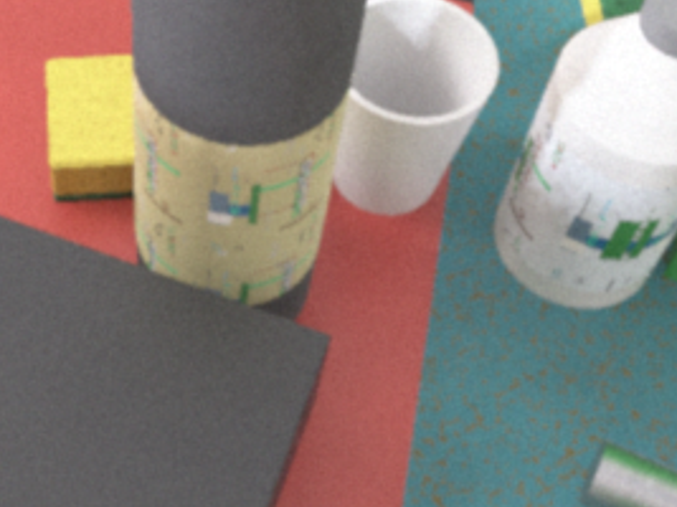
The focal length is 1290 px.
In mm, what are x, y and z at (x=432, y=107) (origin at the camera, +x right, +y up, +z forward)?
(42, 66, 587)

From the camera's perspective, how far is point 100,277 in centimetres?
48.9

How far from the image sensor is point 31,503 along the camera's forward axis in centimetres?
44.2

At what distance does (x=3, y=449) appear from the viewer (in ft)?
1.477

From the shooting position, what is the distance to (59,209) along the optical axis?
22.45 inches

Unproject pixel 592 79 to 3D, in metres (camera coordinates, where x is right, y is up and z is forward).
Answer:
(0.093, 0.064, 0.484)

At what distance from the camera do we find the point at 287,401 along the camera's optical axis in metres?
0.473

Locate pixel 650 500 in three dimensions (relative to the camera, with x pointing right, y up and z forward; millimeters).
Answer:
(115, -91, 508)

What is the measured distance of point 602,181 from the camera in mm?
498

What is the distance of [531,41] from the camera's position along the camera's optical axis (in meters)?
0.651

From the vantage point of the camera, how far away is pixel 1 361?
467mm

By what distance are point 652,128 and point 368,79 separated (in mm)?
146

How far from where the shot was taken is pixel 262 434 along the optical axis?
46.6cm
